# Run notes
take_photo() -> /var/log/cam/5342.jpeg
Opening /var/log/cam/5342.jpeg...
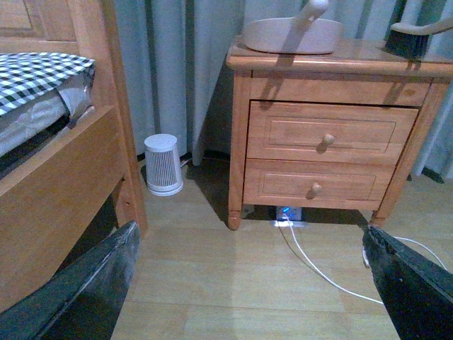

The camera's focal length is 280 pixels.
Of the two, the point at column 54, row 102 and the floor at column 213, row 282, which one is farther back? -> the floor at column 213, row 282
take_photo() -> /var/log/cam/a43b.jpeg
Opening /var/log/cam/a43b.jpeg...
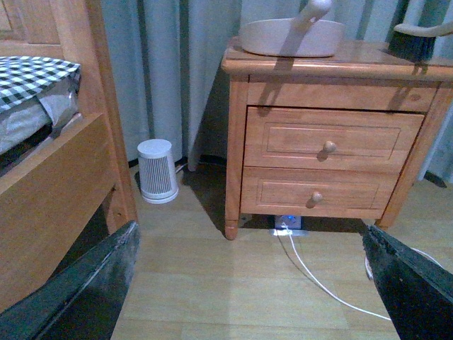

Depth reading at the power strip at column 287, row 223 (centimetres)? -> roughly 85.9cm
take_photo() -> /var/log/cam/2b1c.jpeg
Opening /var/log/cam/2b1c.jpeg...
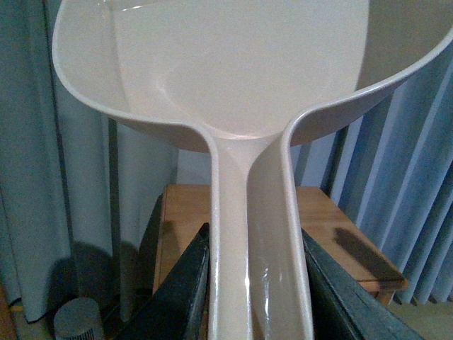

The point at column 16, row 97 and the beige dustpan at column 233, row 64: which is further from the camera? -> the point at column 16, row 97
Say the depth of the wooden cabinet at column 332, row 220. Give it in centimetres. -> roughly 72.0cm
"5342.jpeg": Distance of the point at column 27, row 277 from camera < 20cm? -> no
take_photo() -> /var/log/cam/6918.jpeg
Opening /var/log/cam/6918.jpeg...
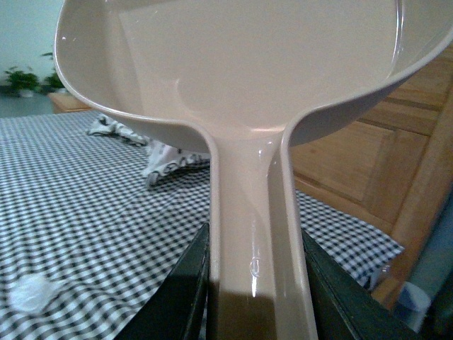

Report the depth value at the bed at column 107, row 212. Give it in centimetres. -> roughly 61.9cm
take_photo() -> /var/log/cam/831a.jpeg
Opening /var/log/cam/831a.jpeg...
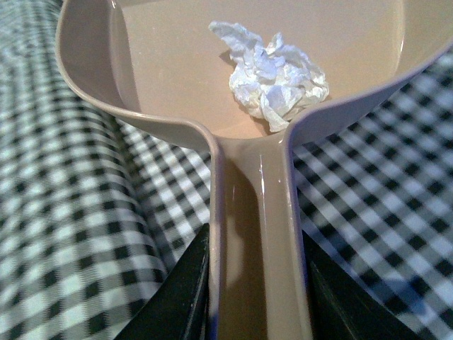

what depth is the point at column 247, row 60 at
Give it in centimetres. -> roughly 17.0cm
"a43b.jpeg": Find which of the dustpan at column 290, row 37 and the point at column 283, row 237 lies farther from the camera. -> the point at column 283, row 237
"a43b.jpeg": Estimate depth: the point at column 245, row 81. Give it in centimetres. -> roughly 56.9cm
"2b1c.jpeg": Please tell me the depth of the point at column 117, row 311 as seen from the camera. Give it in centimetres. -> roughly 92.6cm
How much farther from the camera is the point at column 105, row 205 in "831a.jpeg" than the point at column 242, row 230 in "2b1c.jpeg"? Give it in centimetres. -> 9.9cm
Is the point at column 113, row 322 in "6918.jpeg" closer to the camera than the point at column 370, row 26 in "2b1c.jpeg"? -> no
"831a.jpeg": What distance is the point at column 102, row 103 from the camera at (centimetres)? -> roughly 11.0cm
